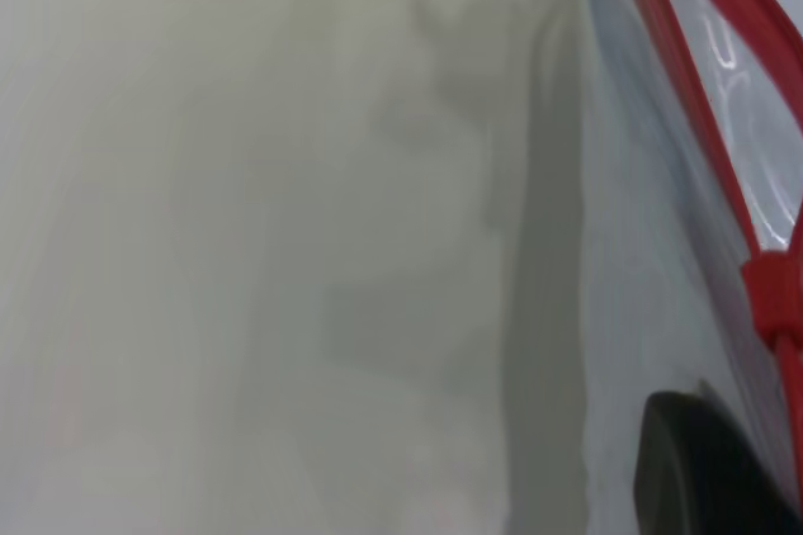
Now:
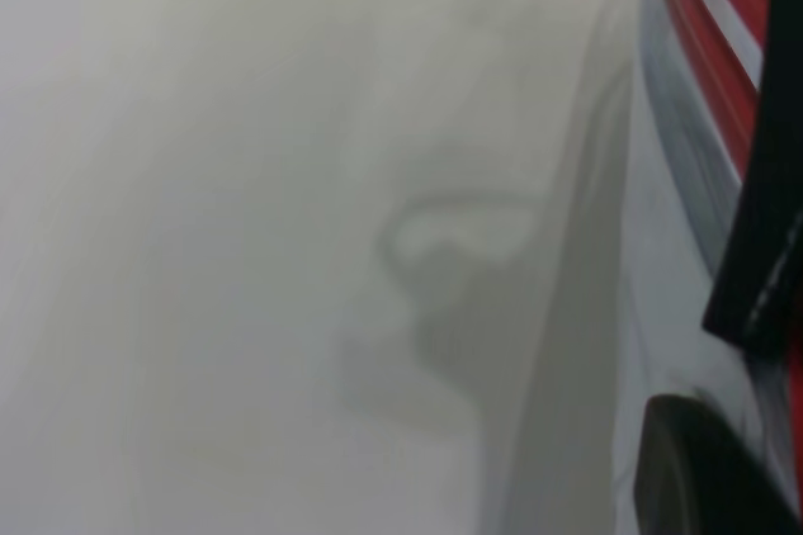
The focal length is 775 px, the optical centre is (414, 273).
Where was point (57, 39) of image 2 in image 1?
out of view
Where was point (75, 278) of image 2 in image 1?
[17, 261]
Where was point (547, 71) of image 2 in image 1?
out of view
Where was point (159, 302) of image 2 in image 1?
[106, 277]
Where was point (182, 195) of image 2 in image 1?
[117, 164]
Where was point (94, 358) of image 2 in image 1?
[46, 341]
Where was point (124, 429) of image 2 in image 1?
[86, 409]
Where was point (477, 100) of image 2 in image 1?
[414, 32]
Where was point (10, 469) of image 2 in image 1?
out of view
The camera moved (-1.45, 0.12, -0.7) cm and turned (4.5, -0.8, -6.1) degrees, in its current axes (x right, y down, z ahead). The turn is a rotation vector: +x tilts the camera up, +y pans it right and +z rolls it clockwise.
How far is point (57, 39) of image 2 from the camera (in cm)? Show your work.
Match in image 1: out of view, so can't triangulate
Depth by eye ≈ 37.9 cm
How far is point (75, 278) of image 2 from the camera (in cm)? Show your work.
Match in image 1: (17, 261)
Lens distortion: small
Without the rotation = (17, 261) rotated by (-4.5, 0.8, 6.1) degrees = (31, 280)
Shift in x = 31 - 75 = -44 px
Pixels from centre = 31 - 414 = -383 px
Depth = (focal length * move right - pixels from centre * move ahead) / shift = (775 * (-1.45) - (-383) * (-0.7)) / (-44) = (-1123.75 - 268.1) / (-44) = -1391.85 / (-44) = 31.6 cm
